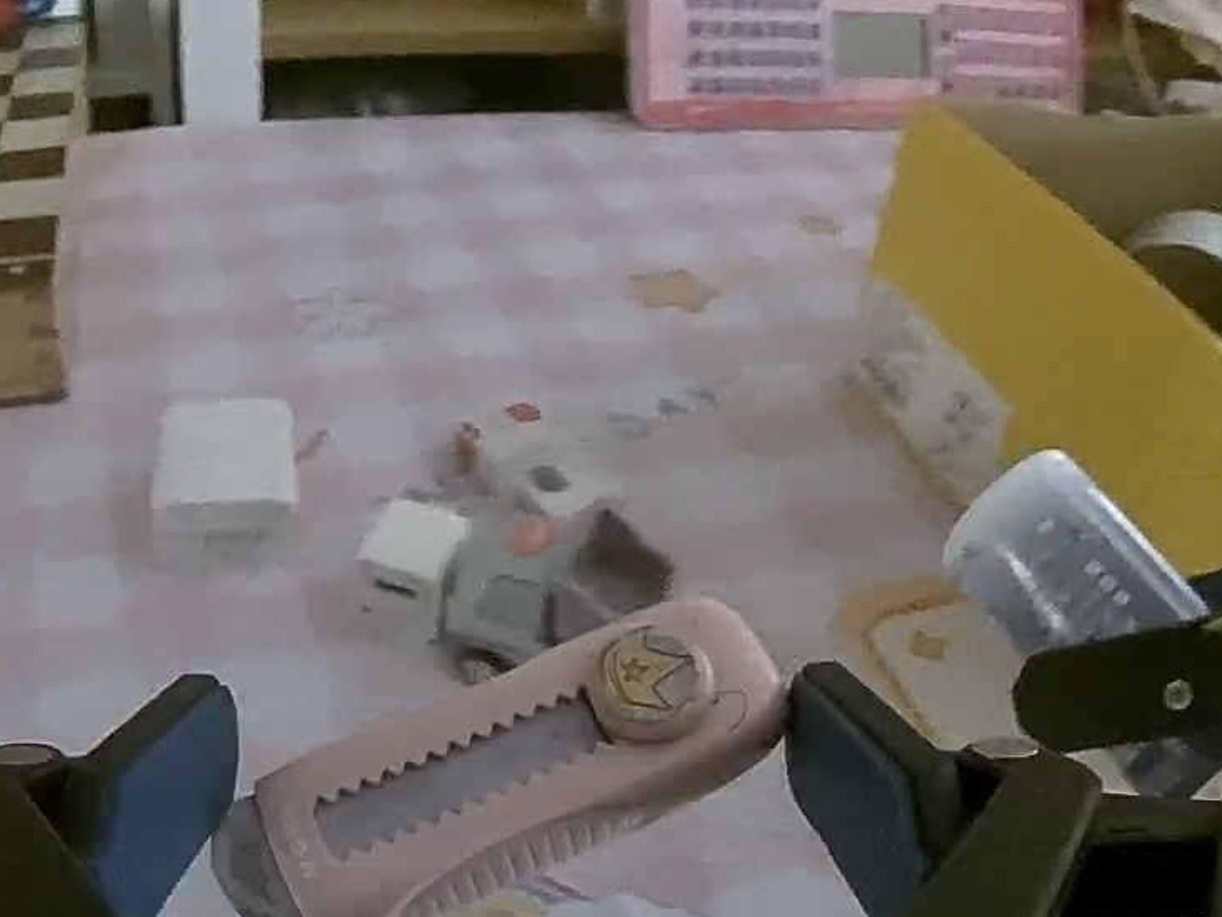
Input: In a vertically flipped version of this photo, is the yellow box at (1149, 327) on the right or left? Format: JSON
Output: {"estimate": "right"}
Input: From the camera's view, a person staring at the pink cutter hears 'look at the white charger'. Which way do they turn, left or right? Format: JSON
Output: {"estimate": "left"}
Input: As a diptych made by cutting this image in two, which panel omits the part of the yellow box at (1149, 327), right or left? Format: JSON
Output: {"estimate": "left"}
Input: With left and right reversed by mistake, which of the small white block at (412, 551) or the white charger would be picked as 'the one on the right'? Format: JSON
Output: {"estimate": "the white charger"}
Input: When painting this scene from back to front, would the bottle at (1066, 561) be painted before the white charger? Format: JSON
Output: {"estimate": "no"}
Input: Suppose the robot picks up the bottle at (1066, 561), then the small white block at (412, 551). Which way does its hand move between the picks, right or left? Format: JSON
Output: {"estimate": "left"}
